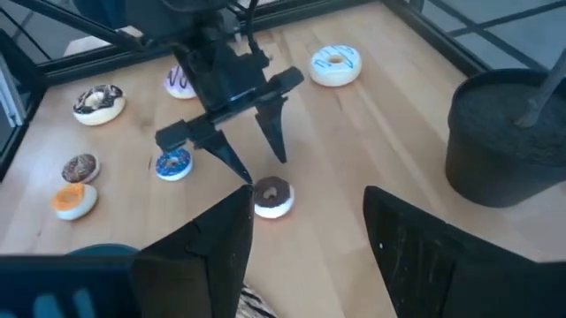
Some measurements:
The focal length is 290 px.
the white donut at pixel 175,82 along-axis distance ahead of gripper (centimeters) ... 40.1
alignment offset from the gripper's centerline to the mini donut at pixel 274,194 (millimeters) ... 20 to the left, 92 down
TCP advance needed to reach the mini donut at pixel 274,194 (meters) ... 0.187
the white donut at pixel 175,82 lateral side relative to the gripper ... left
